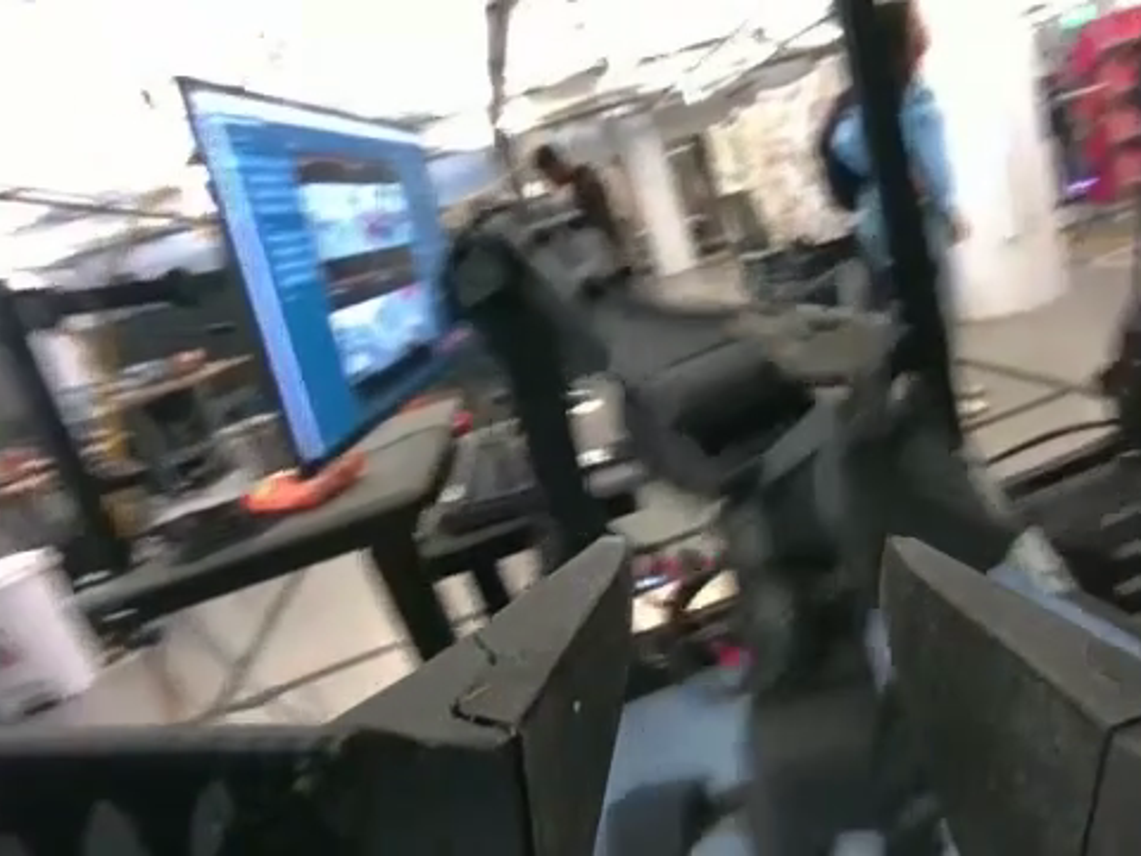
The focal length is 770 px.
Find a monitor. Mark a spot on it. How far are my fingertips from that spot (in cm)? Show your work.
Where the fingertips would meet: at (760, 570), depth ≈ 11.0 cm
Monitor: at (314, 248), depth ≈ 94.4 cm
Ahead = object depth - fingertip depth = 94.4 - 11.0 = 83.4 cm
Right of the fingertips ≈ -47.1 cm
Down from the fingertips ≈ -24.9 cm
Total distance = √(ahead² + right² + down²) = √(83.4² + (-47.1)² + (-24.9)²) = 99.0 cm
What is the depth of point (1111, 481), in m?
0.760
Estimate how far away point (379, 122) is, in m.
1.236
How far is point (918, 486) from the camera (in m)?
0.256
